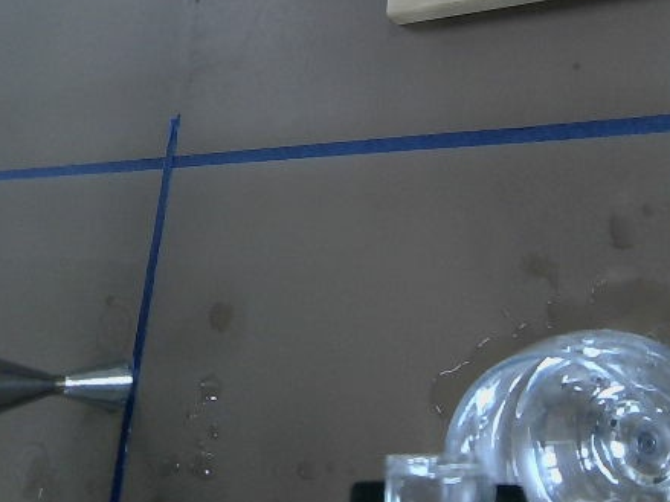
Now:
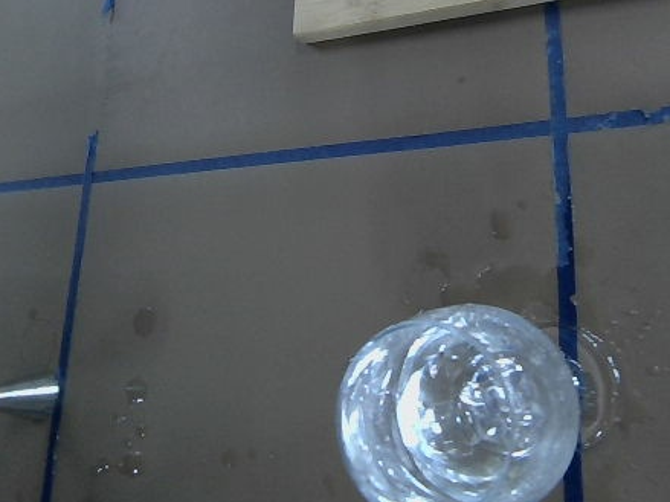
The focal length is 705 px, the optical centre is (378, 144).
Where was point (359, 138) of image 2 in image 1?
[456, 128]
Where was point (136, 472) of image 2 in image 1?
[208, 474]
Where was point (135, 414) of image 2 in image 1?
[207, 412]
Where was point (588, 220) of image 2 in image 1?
out of view
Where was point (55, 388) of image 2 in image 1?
[129, 378]
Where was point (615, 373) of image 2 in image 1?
out of view
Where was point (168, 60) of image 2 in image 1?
[253, 41]
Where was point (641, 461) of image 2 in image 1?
out of view
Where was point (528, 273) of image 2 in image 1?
[653, 290]
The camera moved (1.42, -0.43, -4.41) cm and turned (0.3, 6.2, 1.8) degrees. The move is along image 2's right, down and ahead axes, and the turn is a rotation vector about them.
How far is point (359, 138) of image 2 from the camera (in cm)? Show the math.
Same point in image 1: (456, 128)
Lens distortion: small
Without the rotation = (456, 128) rotated by (-0.3, -6.2, -1.8) degrees = (379, 131)
Disparity in x = 379 - 359 = 20 px
Pixels from centre = 379 - 378 = 1 px
Depth = (focal length × move right - pixels from centre × move ahead) / disparity = (705 × 1.42 - 1 × (-4.41)) / 20 = (1001.1 - (-4.41)) / 20 = 1005.51 / 20 = 50.3 cm
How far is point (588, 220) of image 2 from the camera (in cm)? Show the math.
Same point in image 1: out of view, so can't triangulate
Depth by eye ≈ 41.2 cm
